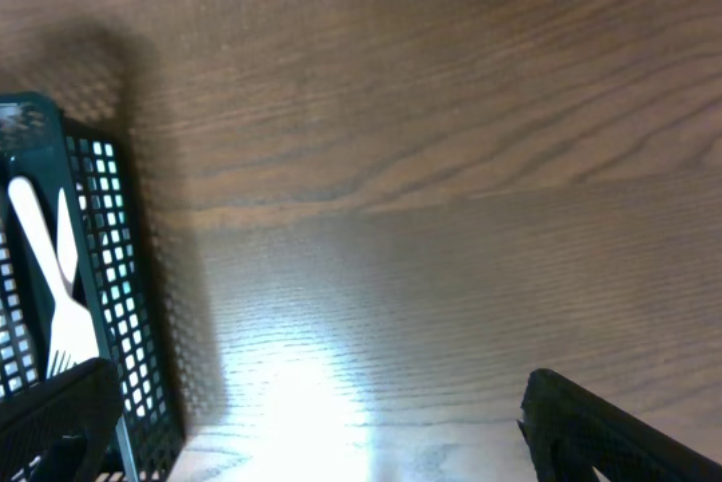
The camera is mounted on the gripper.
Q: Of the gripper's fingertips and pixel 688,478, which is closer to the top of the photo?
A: The gripper's fingertips
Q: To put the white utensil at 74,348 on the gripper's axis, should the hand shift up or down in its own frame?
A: Down
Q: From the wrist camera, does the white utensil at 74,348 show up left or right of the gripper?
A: Left
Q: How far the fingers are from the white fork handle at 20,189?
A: 34.3 centimeters
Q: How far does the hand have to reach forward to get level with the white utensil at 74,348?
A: 19.9 centimeters
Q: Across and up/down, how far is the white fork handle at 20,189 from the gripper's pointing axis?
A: Left 23.4 centimeters, down 3.3 centimeters
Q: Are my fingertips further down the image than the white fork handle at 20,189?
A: Yes
